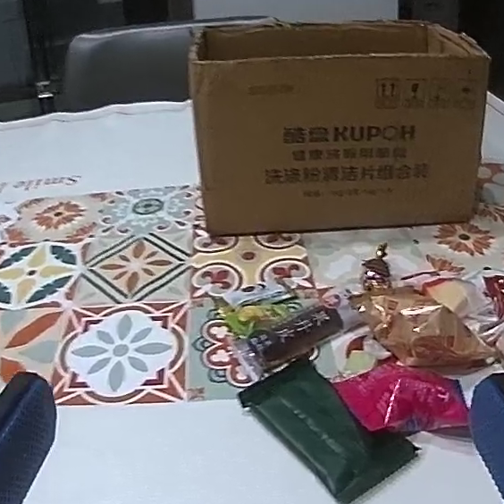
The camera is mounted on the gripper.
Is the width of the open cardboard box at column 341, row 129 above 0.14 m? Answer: Yes.
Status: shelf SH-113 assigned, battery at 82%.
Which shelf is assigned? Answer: The assigned shelf is SH-113.
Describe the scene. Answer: An open cardboard box stands on a table with a colorful tile-patterned cover. Several wrapped packets in green, pink, golden brown and other colors lie in front of it. A dark chair is behind the table, and blue gripper fingers show at the lower edges.
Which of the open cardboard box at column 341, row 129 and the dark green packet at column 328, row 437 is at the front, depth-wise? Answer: The dark green packet.
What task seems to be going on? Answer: The gripper seems to be about to pick up the wrapped packets, perhaps to pack them into the box.
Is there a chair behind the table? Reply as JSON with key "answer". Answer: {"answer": "yes"}
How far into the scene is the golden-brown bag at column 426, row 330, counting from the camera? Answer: 0.30 m.
